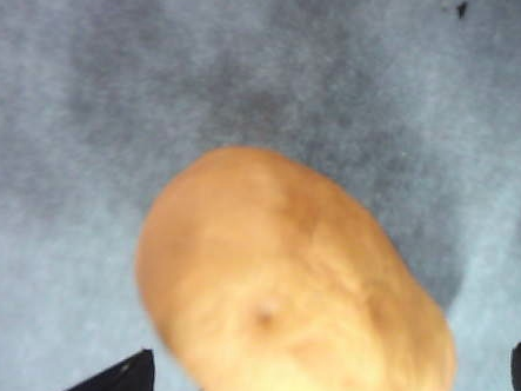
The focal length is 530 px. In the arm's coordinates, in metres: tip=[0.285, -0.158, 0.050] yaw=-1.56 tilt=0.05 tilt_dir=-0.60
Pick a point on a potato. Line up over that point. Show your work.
Potato: at (292, 306)
Where the gripper would land: (335, 363)
Error right in the picture ≈ -0.009 m
Error up in the picture ≈ 0.021 m
Picture right, in the arm's axes = (cos(yaw), sin(yaw)) = (cos(-1.56), sin(-1.56)) = (0.011, -1.000)
Picture up, in the arm's axes = (-sin(yaw), cos(yaw)) = (1.000, 0.011)
Move = error right * picture right + error up * picture up = -0.009 * (0.011, -1.000) + 0.021 * (1.000, 0.011) = (0.021, 0.009) m
Target = tip + move = (0.285, -0.158) + (0.021, 0.009) = (0.306, -0.149) m
Length of the move = sqrt(0.021^2 + 0.009^2) = 0.023 m
Already lined up (within 0.02 m)? 0.023 >= 0.02, so no
